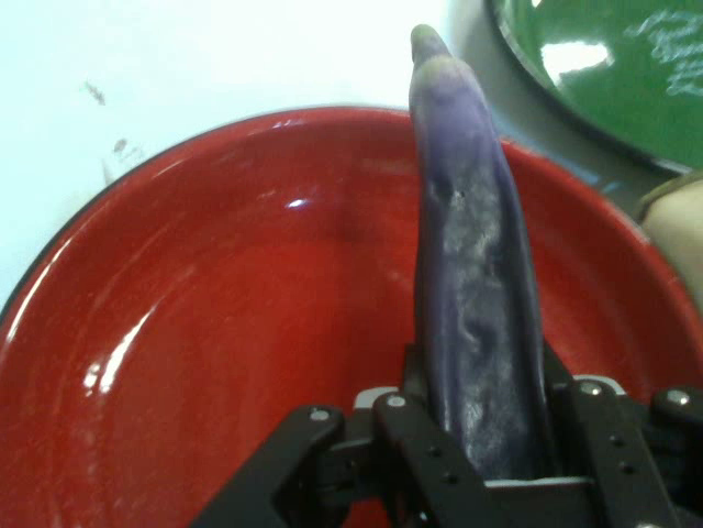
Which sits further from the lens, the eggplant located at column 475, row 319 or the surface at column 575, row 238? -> surface at column 575, row 238
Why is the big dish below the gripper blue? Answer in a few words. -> It isn't blue; it's red.
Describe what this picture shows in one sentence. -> A black gripper is around a long purple eggplant above a shiny red plate, with part of a green plate in the top right corner.
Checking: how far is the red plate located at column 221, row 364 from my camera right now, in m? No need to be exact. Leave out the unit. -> 0.25
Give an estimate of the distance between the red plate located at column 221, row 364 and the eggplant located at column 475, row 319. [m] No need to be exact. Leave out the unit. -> 0.12
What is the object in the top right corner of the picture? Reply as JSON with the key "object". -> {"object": "green plate"}
